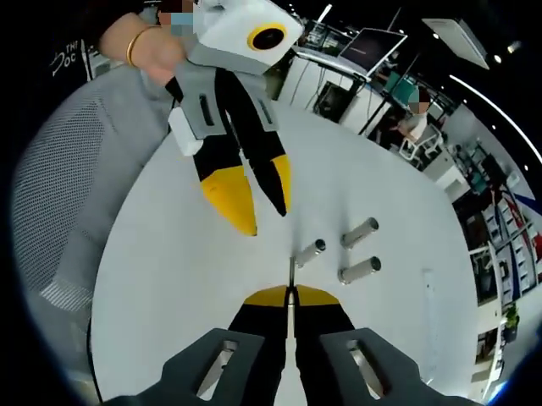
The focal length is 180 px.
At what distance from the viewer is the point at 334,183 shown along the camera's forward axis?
1.099 feet

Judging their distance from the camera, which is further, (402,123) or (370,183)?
(402,123)

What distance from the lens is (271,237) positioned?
23.1 cm

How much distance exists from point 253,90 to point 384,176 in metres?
0.434

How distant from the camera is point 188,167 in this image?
0.803 ft

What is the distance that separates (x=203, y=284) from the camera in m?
0.171

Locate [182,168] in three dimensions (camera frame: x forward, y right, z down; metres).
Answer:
(0.240, -0.151, -0.057)

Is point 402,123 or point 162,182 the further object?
point 402,123

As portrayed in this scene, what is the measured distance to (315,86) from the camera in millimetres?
1591

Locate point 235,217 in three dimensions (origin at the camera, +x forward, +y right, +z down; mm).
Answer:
(104, -27, 7)

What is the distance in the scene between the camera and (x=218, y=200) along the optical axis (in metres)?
0.100

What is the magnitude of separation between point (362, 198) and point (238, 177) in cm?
30.6

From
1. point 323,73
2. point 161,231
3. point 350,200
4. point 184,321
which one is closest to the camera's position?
point 184,321

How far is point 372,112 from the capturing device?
1655 mm

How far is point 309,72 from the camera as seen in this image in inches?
58.09

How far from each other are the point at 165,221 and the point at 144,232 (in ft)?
0.108

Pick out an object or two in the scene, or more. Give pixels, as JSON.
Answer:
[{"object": "cotter pin", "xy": [292, 271]}]

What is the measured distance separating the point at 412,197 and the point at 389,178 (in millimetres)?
107
